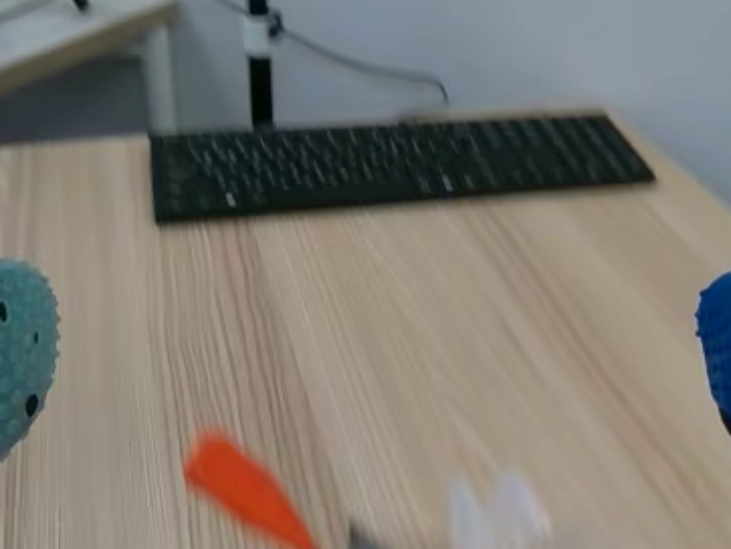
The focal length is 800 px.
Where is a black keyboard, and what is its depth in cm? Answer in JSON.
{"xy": [279, 170], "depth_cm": 61.9}
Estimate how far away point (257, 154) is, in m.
0.633
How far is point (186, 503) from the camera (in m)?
0.386
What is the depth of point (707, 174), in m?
0.799
